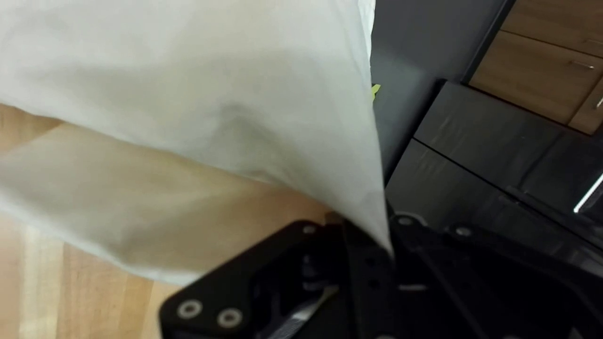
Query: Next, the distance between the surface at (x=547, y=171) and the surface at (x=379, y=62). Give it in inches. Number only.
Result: 36.5
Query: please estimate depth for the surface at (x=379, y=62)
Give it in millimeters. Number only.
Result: 1613
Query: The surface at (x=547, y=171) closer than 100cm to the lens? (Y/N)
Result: N.
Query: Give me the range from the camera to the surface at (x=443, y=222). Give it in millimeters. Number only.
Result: 1925
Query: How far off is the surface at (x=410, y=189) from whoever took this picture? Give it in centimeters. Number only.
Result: 208.9
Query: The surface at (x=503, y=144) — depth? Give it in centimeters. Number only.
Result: 175.4
